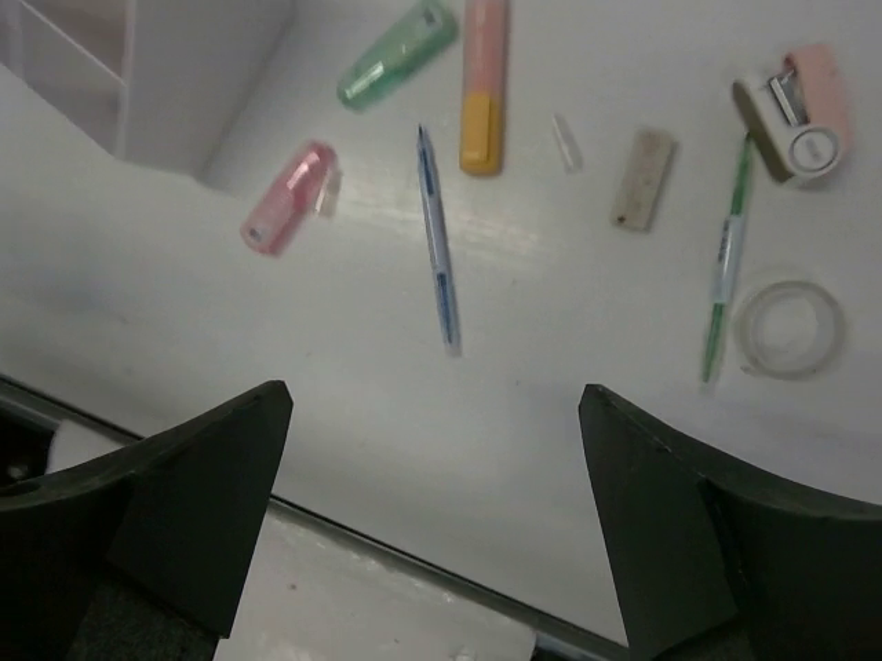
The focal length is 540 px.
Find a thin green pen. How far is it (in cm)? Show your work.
Location: (733, 227)
Endpoints: (706, 383), (750, 136)
Span in the image = √((750 - 706)² + (383 - 136)²) = 251 px
Real span ≈ 13.8 cm
Depth = focal length · real span / span in the image = 540 · 13.8 / 251 = 29.7 cm
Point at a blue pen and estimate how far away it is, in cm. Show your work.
Location: (433, 210)
Endpoints: (421, 125), (453, 355)
Span in the image = √((453 - 421)² + (355 - 125)²) = 232 px
Real span ≈ 14.7 cm
Depth = focal length · real span / span in the image = 540 · 14.7 / 232 = 34.2 cm
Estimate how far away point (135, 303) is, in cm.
41.2
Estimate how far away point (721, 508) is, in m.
0.070
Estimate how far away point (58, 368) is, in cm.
44.0
